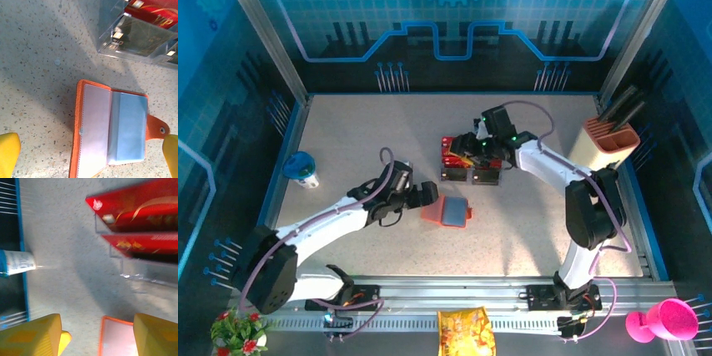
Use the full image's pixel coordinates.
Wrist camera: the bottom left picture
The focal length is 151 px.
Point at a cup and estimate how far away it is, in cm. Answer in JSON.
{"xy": [11, 264], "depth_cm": 45.7}
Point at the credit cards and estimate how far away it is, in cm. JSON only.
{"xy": [156, 214], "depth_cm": 10.6}
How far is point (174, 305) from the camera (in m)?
0.192
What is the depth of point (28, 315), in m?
0.682
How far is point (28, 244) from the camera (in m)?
0.549
